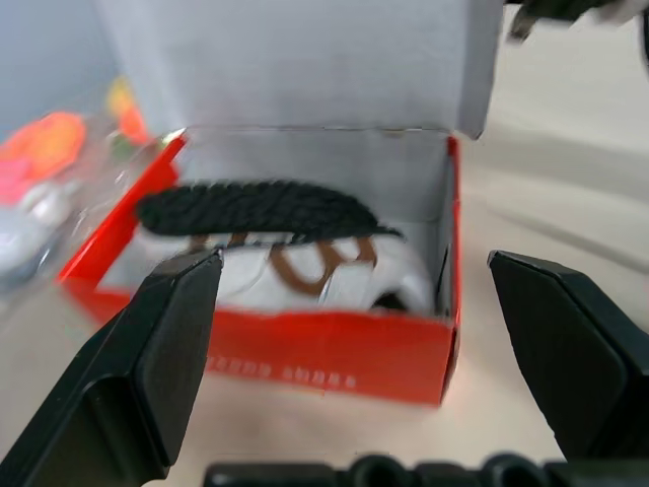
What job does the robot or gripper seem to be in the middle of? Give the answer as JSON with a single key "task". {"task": "handling a shoebox, perhaps packing or unpacking the shoes or closing the lid"}
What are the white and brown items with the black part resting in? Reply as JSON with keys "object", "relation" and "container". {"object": "shoes", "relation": "in", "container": "red box with its lid open"}
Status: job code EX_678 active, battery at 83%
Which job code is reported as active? EX_678
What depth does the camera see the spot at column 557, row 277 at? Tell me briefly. 0.077 m.
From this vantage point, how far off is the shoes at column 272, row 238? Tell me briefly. Somewhere near 0.238 m.
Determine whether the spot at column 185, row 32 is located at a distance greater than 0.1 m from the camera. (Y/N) Y
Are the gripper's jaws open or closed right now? Open
